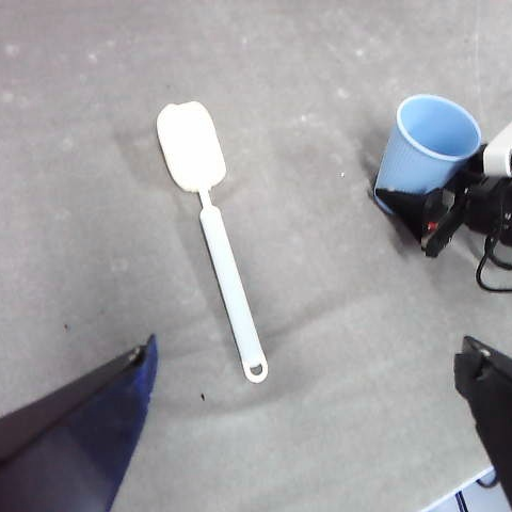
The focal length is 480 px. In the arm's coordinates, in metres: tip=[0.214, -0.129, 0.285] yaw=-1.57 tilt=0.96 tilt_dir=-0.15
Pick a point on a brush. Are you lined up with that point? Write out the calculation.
Brush: at (211, 230)
Where the gripper would land, going straight down: (232, 495)
Gap right in the image ~ -0.039 m
Gap up in the image ~ 0.213 m
Image right, in the arm's axes = (cos(yaw), sin(yaw)) = (cos(-1.57), sin(-1.57)) = (0.001, -1.000)
Image up, in the arm's axes = (-sin(yaw), cos(yaw)) = (1.000, 0.001)
Move = gap right * image right + gap up * image up = -0.039 * (0.001, -1.000) + 0.213 * (1.000, 0.001) = (0.213, 0.039) m
Goal = tip + move = (0.214, -0.129) + (0.213, 0.039) = (0.427, -0.090) m
Distance to move = sqrt(0.213**2 + 0.039**2) = 0.217 m
Lined up (within 0.02 m)? 0.217 >= 0.02, so no
